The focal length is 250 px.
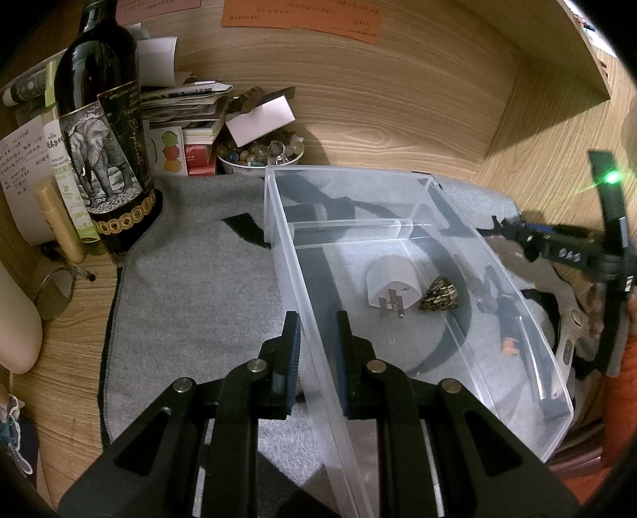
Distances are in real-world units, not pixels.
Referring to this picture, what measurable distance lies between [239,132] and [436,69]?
1.051 feet

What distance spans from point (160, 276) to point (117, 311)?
5.0 cm

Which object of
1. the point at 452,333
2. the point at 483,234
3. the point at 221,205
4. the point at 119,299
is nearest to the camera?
the point at 119,299

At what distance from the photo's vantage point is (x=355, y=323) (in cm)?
18.3

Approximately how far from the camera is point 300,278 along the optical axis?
0.113 metres

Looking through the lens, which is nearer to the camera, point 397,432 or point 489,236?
point 397,432

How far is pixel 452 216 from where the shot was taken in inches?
7.62

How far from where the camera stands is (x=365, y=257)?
0.230m

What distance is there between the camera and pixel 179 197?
21.2cm

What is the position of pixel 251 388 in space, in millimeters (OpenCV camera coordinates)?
(-21, 40, 66)

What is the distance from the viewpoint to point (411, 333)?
0.185m

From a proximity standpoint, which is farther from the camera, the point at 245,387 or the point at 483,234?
the point at 483,234

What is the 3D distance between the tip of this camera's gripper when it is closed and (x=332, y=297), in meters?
0.066

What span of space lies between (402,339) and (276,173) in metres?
0.162

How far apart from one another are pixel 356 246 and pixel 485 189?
331 mm

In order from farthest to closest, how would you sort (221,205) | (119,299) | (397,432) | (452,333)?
1. (221,205)
2. (452,333)
3. (119,299)
4. (397,432)

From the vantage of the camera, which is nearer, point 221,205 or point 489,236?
point 221,205

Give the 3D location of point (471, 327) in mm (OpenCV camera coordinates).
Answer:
(134, 61, 179)

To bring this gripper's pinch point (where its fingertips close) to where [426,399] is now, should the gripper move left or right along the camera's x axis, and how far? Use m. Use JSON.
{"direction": "right", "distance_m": 0.035}

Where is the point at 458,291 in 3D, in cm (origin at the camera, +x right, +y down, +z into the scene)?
(12.6, 3.0, 19.3)

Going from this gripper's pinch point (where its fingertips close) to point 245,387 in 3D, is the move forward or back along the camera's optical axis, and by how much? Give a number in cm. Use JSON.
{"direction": "back", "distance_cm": 6.5}

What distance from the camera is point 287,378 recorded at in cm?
7.4

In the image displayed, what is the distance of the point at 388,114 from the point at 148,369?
42.9 centimetres

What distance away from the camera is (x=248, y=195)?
0.789 feet

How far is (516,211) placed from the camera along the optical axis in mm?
346

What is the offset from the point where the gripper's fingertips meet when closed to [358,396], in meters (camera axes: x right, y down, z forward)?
(0.013, 0.009, -0.063)

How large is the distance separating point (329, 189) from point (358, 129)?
20.6 centimetres
